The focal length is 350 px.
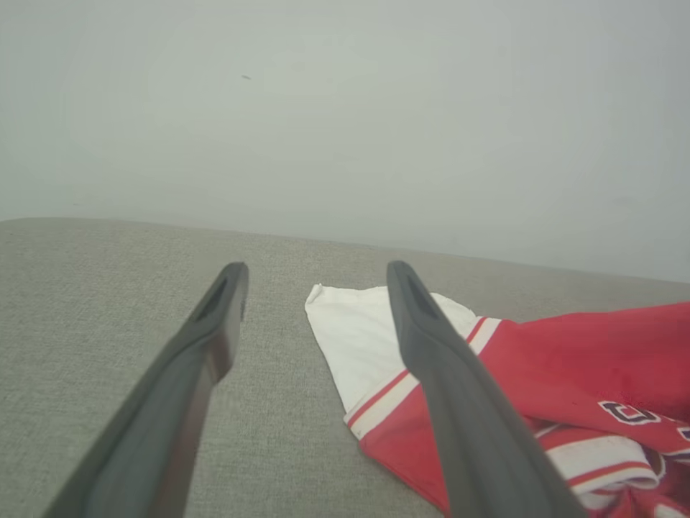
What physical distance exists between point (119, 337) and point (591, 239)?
739mm

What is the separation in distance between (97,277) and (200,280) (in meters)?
0.089

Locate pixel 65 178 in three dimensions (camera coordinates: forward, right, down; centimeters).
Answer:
(52.9, -44.9, -13.0)

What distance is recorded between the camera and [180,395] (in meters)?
0.064

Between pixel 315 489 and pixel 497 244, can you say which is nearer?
pixel 315 489

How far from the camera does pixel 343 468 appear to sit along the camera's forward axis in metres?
0.195

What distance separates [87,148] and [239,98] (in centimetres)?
25.3

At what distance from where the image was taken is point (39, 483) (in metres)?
0.162

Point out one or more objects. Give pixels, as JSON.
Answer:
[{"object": "garment", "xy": [555, 373]}]

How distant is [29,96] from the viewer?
1.523ft

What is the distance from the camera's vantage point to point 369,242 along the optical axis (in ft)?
2.038

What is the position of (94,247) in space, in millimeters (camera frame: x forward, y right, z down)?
(346, -258, -11)

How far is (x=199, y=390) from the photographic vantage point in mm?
69

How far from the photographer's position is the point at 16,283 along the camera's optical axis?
27.9 cm

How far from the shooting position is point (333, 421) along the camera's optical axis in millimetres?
218

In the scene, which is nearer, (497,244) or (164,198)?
(164,198)

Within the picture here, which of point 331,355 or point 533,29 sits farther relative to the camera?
point 533,29

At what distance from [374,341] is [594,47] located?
21.10 inches
